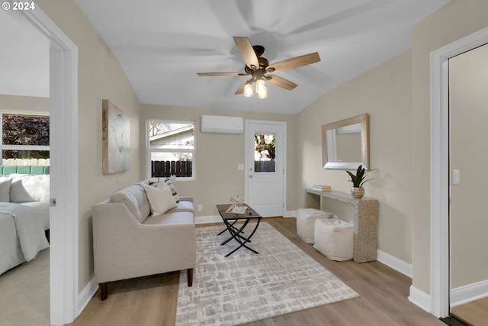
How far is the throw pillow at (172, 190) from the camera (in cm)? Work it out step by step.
Endpoints: (166, 178), (179, 201)
Real span ≈ 42.0 cm
Apparent span = sqrt((179 - 166)^2 + (201 - 178)^2) = 26 px
Focal length ≈ 200 px
Distance from the camera = focal length * real span / apparent span = 200 * 42.0 / 26 = 323.1 cm
